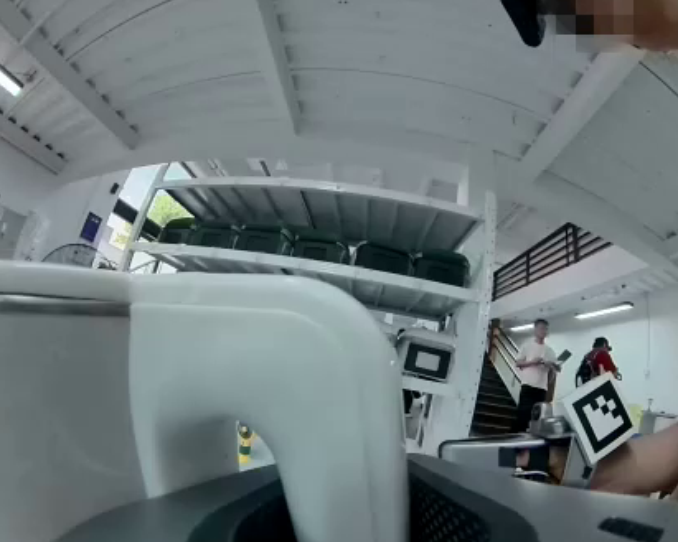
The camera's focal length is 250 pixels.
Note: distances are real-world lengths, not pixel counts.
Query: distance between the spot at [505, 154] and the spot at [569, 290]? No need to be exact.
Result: 2.9 m or so.
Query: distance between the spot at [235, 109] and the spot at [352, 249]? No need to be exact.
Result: 1.9 m or so.
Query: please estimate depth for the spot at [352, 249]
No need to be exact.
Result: The spot at [352, 249] sits about 1.4 m away.
